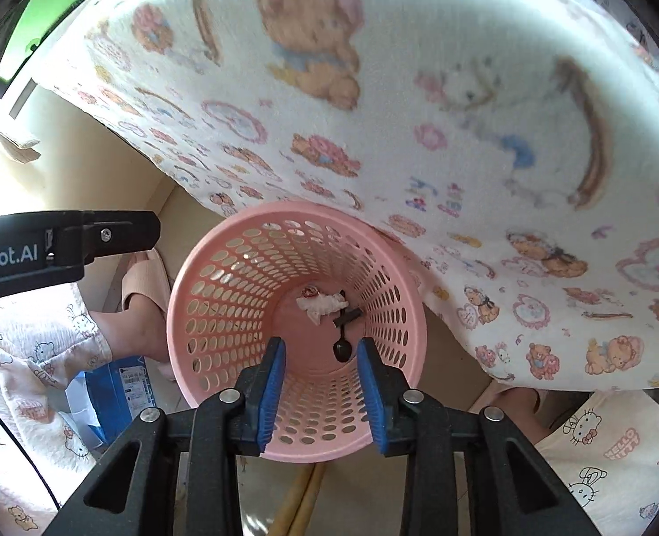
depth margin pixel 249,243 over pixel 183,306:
1.5 in
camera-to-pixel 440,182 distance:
3.2 in
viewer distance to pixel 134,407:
14.6 in
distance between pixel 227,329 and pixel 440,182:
12.5 in
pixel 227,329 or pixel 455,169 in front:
Pixel 455,169
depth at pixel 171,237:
19.2 in
